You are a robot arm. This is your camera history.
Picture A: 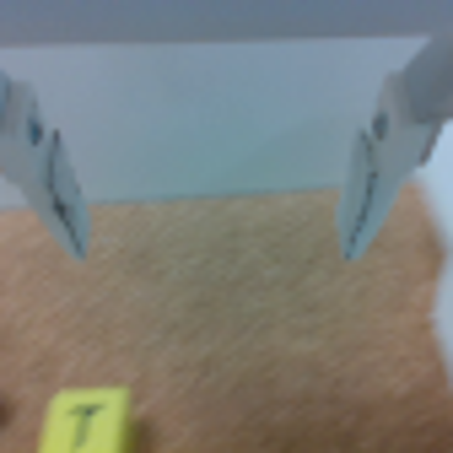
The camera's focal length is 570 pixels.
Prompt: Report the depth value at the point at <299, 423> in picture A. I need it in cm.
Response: ~25.1 centimetres

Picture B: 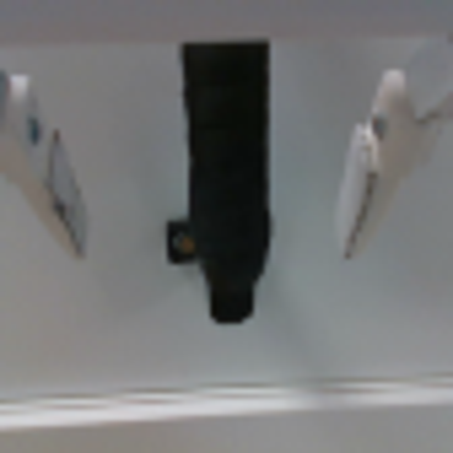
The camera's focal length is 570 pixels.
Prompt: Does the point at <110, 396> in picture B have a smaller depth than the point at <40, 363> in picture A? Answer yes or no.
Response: no

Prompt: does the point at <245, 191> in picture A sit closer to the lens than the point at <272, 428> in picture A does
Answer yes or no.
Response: no

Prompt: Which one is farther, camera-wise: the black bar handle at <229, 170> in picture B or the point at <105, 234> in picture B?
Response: the point at <105, 234> in picture B

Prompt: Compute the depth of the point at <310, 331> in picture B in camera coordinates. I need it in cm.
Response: ~30.9 centimetres

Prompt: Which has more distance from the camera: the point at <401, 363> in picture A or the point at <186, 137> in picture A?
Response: the point at <186, 137> in picture A

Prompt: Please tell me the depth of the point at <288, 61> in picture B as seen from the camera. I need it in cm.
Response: ~25.0 centimetres

